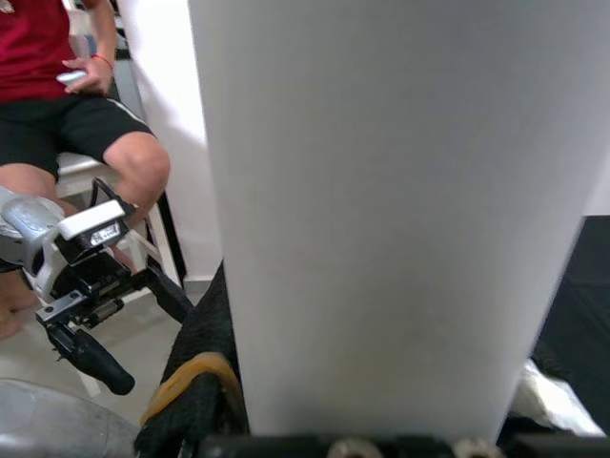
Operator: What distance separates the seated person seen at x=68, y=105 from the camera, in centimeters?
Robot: 98.0 centimeters
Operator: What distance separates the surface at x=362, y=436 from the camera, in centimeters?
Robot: 6.3 centimeters
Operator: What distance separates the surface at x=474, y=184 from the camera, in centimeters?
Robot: 4.3 centimeters
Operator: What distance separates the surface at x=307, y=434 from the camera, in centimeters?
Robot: 6.5 centimeters
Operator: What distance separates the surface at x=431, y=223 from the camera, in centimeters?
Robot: 4.6 centimeters
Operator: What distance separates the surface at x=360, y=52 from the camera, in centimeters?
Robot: 3.8 centimeters
